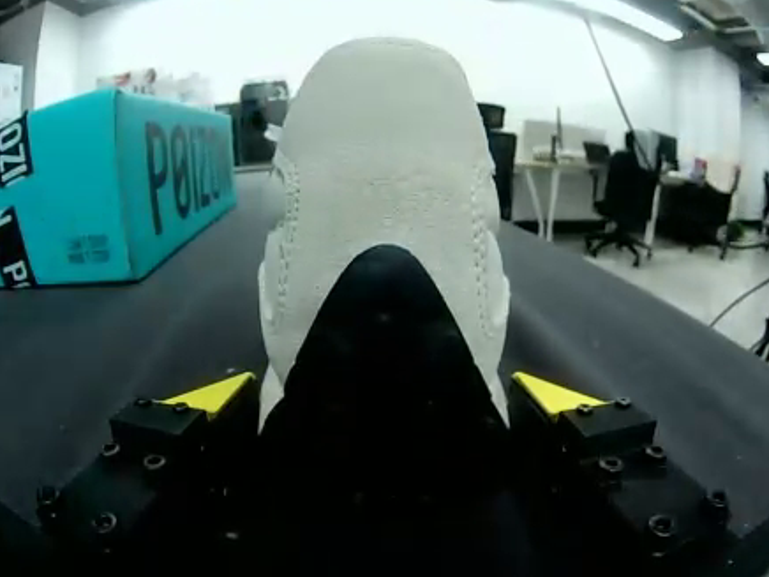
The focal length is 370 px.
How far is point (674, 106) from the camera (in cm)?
339.4
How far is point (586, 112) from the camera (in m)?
3.306
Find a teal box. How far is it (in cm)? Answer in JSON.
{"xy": [89, 187], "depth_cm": 22.3}
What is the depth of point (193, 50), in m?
2.601
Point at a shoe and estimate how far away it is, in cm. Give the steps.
Location: (381, 157)
Edge pixels: (272, 230), (496, 230)
Span in pixels = 496 - 272 = 224 px
Real span ≈ 6.7 cm
Distance = focal length · real span / span in pixels = 370 · 6.7 / 224 = 11.1 cm
